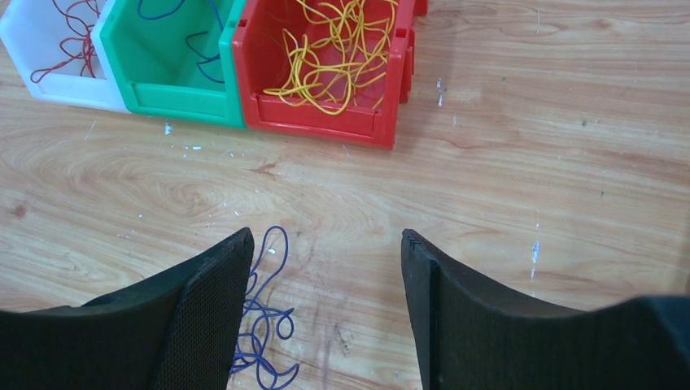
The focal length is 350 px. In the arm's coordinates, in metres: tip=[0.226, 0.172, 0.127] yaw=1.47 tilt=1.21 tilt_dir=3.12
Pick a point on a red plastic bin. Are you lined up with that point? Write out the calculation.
Red plastic bin: at (363, 125)
Spot straight below the gripper: (368, 270)
Error right in the image ≈ 0.005 m
Error up in the image ≈ 0.096 m
Image right, in the arm's axes = (cos(yaw), sin(yaw)) = (cos(1.47), sin(1.47)) = (0.101, 0.995)
Image up, in the arm's axes = (-sin(yaw), cos(yaw)) = (-0.995, 0.101)
Move = error right × image right + error up × image up = 0.005 × (0.101, 0.995) + 0.096 × (-0.995, 0.101) = (-0.095, 0.015) m
New position = tip + move = (0.226, 0.172) + (-0.095, 0.015) = (0.131, 0.187) m
Distance to move = √((-0.095)² + 0.015²) = 0.096 m
Lined up (within 0.02 m)? 0.096 ≥ 0.02, so no
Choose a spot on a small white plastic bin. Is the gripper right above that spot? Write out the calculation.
Small white plastic bin: at (34, 28)
Spot straight below the gripper: (368, 270)
Error right in the image ≈ -0.298 m
Error up in the image ≈ 0.222 m
Image right, in the arm's axes = (cos(yaw), sin(yaw)) = (cos(1.47), sin(1.47)) = (0.101, 0.995)
Image up, in the arm's axes = (-sin(yaw), cos(yaw)) = (-0.995, 0.101)
Move = error right × image right + error up × image up = -0.298 × (0.101, 0.995) + 0.222 × (-0.995, 0.101) = (-0.251, -0.274) m
New position = tip + move = (0.226, 0.172) + (-0.251, -0.274) = (-0.025, -0.102) m
Distance to move = √((-0.251)² + (-0.274)²) = 0.372 m
Lined up (within 0.02 m)? 0.372 ≥ 0.02, so no
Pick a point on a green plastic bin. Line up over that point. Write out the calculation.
Green plastic bin: at (166, 89)
Spot straight below the gripper: (368, 270)
Error right in the image ≈ -0.156 m
Error up in the image ≈ 0.145 m
Image right, in the arm's axes = (cos(yaw), sin(yaw)) = (cos(1.47), sin(1.47)) = (0.101, 0.995)
Image up, in the arm's axes = (-sin(yaw), cos(yaw)) = (-0.995, 0.101)
Move = error right × image right + error up × image up = -0.156 × (0.101, 0.995) + 0.145 × (-0.995, 0.101) = (-0.160, -0.141) m
New position = tip + move = (0.226, 0.172) + (-0.160, -0.141) = (0.066, 0.031) m
Distance to move = √((-0.160)² + (-0.141)²) = 0.213 m
Lined up to begin with (within 0.02 m)? 0.213 ≥ 0.02, so no
